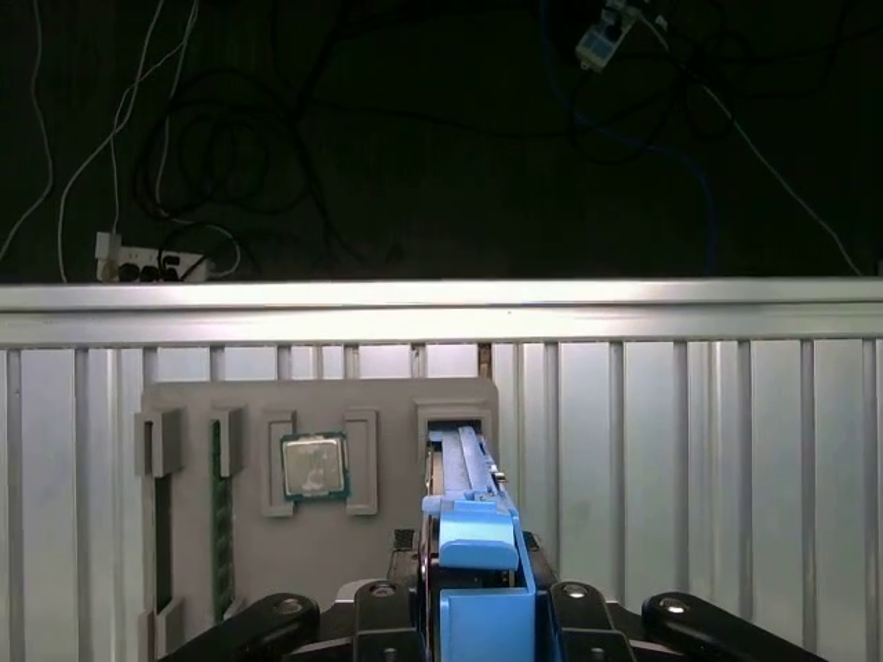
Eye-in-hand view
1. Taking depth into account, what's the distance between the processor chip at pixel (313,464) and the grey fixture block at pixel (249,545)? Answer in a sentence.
The 3D distance between the processor chip and the grey fixture block comes to 6.5 cm.
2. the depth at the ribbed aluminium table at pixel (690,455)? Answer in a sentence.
The scene depth at the ribbed aluminium table is 33.0 cm.
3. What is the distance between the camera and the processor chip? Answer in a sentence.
As far as I can tell, the processor chip is 30.3 cm from the camera.
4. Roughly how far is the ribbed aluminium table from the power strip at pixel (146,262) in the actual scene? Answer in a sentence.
The distance of the ribbed aluminium table from the power strip is about 112.0 cm.
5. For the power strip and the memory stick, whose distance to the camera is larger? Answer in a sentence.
For the power strip versus the memory stick, the deeper object is the power strip.
